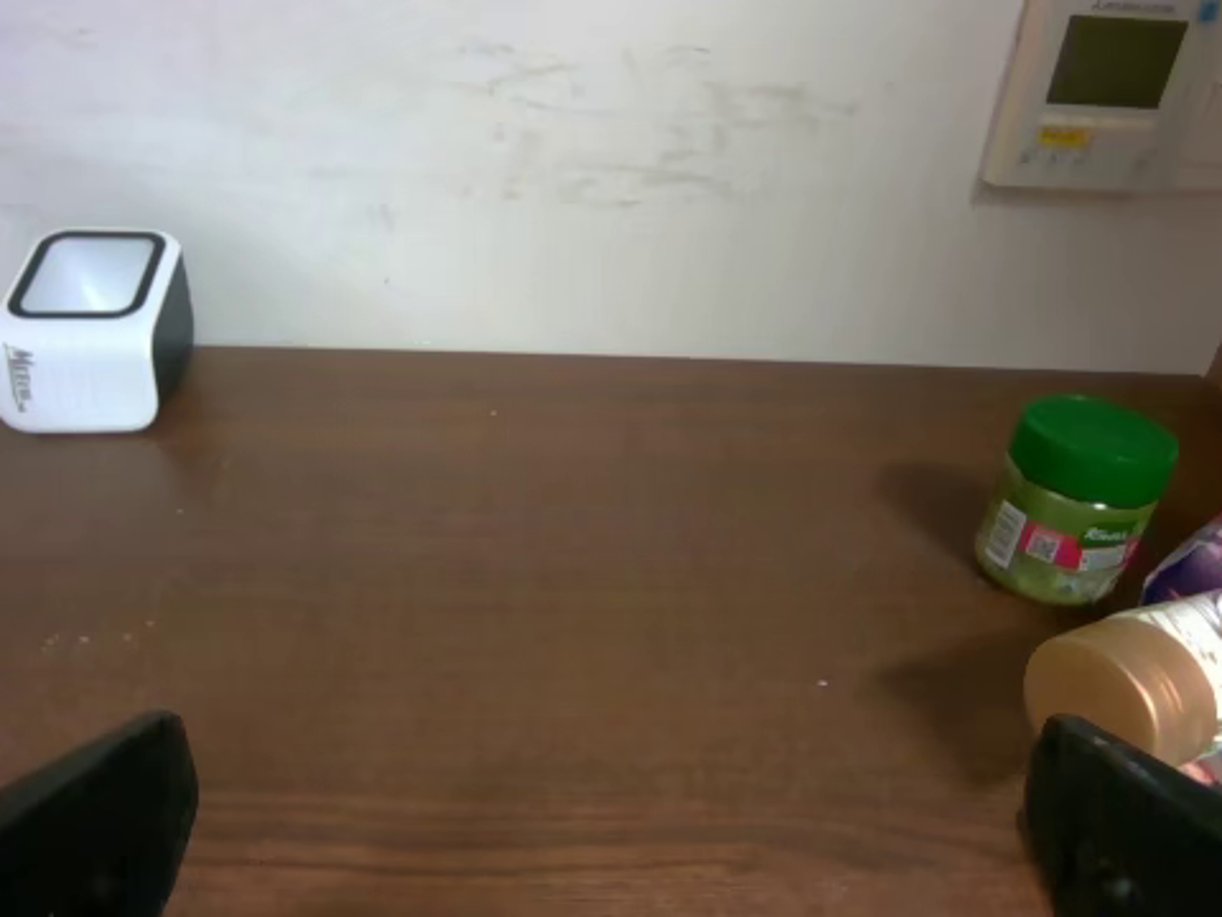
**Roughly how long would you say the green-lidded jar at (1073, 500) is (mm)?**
99 millimetres or so.

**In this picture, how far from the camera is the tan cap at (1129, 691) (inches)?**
Depth: 9.4 inches.

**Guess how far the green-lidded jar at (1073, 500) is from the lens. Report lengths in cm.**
That's 36.0 centimetres.

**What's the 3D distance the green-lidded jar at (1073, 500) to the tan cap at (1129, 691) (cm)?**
About 14.1 centimetres.

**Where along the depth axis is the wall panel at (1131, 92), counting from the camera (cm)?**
The camera is 55.5 centimetres from the wall panel at (1131, 92).

